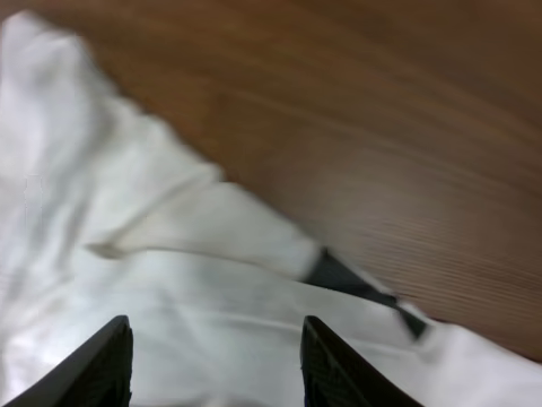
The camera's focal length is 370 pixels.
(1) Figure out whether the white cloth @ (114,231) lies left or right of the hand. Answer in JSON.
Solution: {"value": "left"}
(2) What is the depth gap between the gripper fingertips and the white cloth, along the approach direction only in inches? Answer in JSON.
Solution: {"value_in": 2.3}
